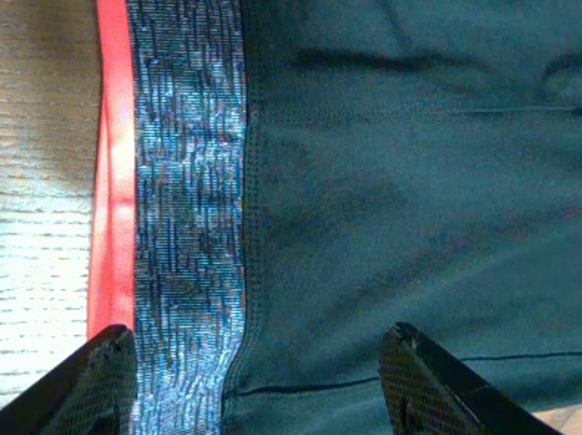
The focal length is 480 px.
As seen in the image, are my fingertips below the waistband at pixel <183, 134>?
yes
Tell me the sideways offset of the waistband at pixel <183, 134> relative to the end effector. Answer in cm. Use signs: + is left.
3
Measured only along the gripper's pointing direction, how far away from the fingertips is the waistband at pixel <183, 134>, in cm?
9
